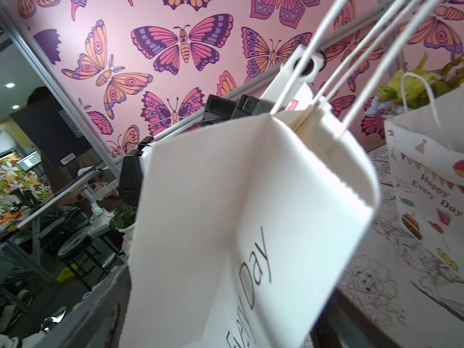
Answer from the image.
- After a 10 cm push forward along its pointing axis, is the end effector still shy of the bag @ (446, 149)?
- Yep
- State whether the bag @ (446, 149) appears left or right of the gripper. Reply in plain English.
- Right, as far as I can tell.
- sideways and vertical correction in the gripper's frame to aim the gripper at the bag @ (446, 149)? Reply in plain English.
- Go 32.1 cm to the right and 3.0 cm down.
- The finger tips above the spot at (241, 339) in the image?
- Yep.
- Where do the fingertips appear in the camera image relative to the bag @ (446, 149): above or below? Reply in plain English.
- In the camera image, the fingertips are below the bag @ (446, 149).
